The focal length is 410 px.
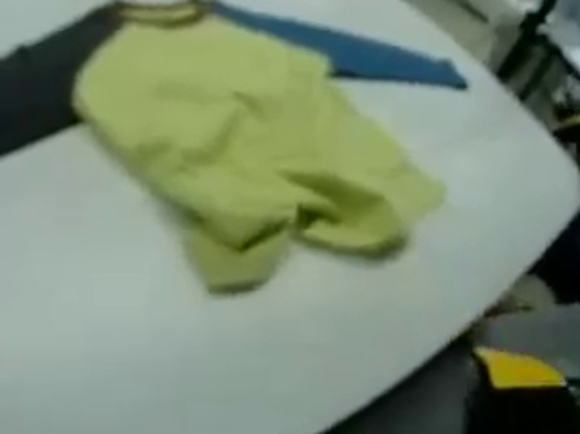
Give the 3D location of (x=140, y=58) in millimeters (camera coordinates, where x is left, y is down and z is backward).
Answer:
(154, -168, -385)

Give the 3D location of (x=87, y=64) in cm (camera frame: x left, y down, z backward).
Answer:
(20.3, -15.6, -35.6)

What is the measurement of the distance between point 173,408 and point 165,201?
0.153 meters

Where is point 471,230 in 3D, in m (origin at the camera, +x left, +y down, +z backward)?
(-0.197, 0.017, -0.408)

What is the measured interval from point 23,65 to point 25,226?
198mm

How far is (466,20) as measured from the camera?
12.441 feet

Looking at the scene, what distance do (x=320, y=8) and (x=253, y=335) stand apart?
0.575 m

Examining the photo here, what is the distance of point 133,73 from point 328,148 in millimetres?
209

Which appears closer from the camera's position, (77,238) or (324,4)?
(77,238)

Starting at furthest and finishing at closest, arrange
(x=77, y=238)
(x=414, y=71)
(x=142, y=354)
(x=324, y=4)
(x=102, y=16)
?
(x=324, y=4), (x=414, y=71), (x=102, y=16), (x=77, y=238), (x=142, y=354)

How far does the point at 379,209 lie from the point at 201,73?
23.2 centimetres

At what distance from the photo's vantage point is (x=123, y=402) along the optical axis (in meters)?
0.205

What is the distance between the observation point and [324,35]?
21.94 inches

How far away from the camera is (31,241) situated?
23.7cm

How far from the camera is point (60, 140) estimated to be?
0.964ft

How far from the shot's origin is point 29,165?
269 millimetres

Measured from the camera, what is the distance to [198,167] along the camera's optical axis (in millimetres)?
319

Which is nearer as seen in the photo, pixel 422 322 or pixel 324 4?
pixel 422 322

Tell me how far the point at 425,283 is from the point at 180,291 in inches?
8.21

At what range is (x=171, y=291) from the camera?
0.258 m

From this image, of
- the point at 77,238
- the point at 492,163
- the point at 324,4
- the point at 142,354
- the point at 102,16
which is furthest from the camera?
the point at 324,4

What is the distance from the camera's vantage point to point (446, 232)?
39.2 centimetres

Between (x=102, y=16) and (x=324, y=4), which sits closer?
(x=102, y=16)
